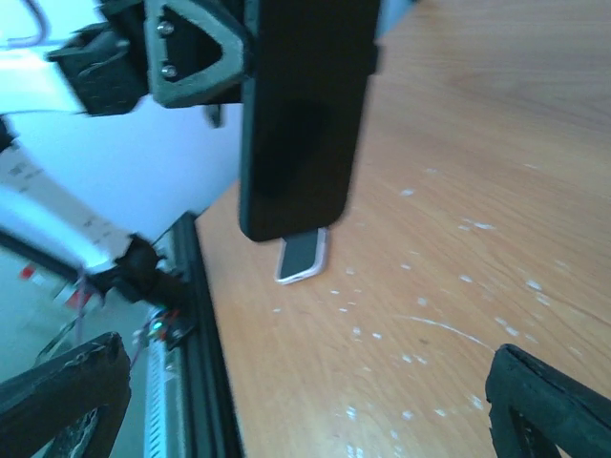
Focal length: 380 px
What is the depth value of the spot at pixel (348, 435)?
32.9 cm

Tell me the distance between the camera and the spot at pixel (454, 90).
52.3 cm

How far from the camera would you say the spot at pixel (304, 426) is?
36.3 cm

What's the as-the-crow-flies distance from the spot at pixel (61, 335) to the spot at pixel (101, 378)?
108.0 cm

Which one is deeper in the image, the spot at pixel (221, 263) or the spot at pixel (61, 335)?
the spot at pixel (61, 335)

